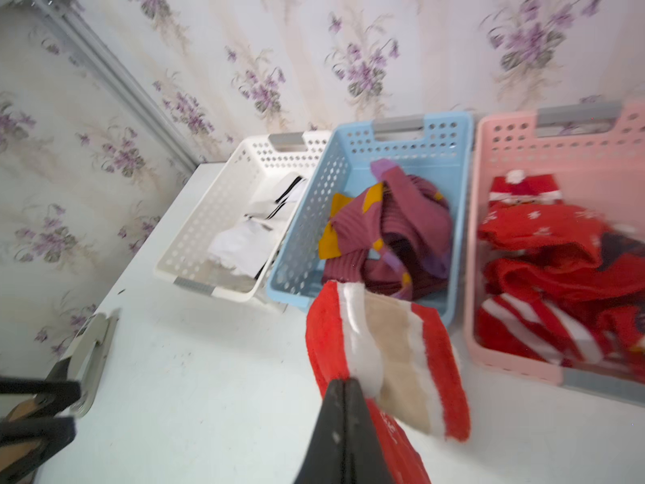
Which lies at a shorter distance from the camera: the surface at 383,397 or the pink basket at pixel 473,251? The surface at 383,397.
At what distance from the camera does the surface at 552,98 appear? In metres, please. 0.375 m.
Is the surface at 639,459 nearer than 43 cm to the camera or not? Yes.
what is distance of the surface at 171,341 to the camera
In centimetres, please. 45.4 cm.
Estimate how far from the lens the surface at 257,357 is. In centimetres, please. 38.0 cm.
